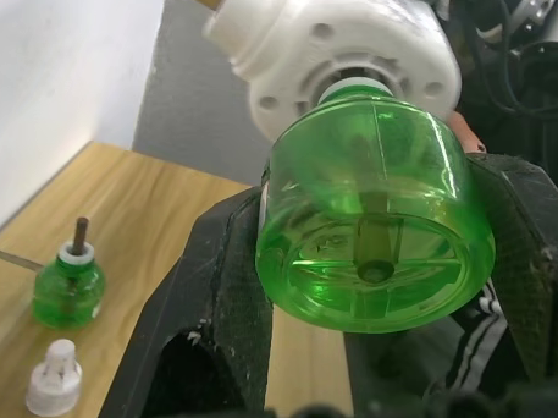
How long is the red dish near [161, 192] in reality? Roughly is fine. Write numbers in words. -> not in the image
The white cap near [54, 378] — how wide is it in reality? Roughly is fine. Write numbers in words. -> three centimetres
